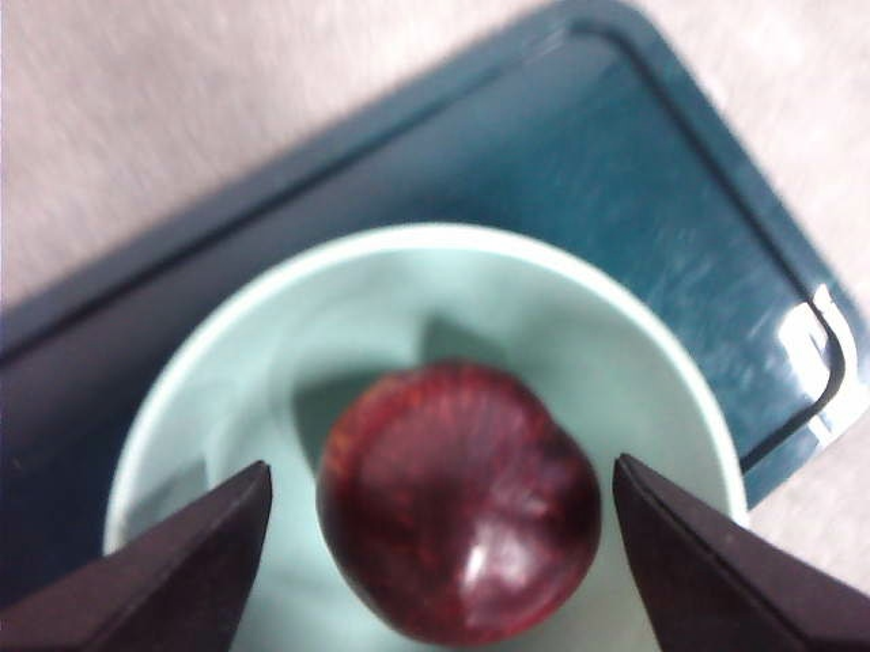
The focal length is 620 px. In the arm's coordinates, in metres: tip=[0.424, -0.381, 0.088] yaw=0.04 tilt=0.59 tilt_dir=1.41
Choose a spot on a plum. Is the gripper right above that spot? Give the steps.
Plum: at (461, 519)
Going straight down, the gripper lands at: (450, 474)
Gap right in the image ≈ 0.001 m
Gap up in the image ≈ -0.008 m
Image right, in the arm's axes = (cos(yaw), sin(yaw)) = (cos(0.04), sin(0.04)) = (0.999, 0.040)
Image up, in the arm's axes = (-sin(yaw), cos(yaw)) = (-0.040, 0.999)
Move = gap right · image right + gap up · image up = 0.001 · (0.999, 0.040) + (-0.008) · (-0.040, 0.999) = (0.001, -0.008) m
Target = tip + move = (0.424, -0.381) + (0.001, -0.008) = (0.425, -0.389) m
Distance to move = √(0.001² + (-0.008)²) = 0.008 m
Lined up (within 0.02 m)? 0.008 < 0.02, so yes
